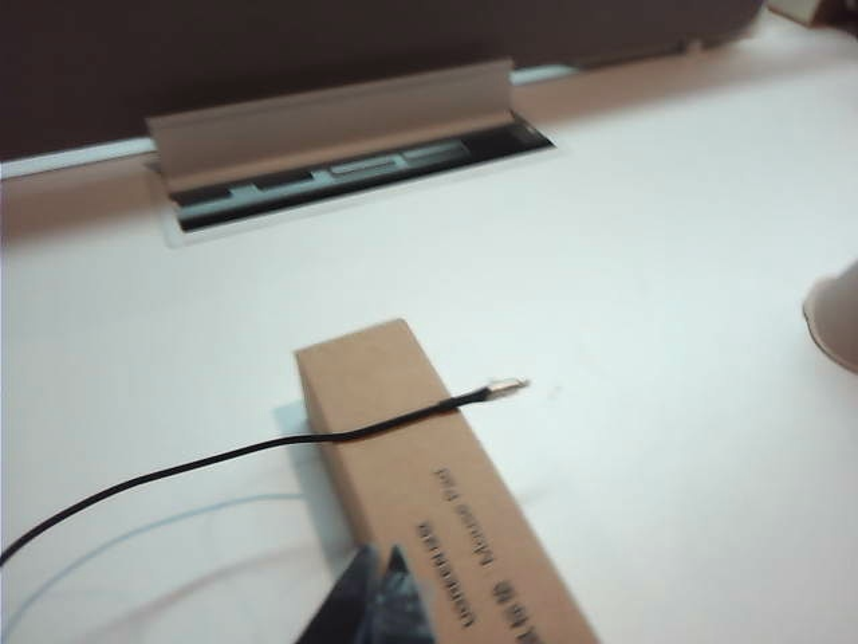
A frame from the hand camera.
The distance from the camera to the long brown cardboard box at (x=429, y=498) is 27.8 cm.
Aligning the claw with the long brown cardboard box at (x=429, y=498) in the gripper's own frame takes 0.3 cm to the right and 12.5 cm down.
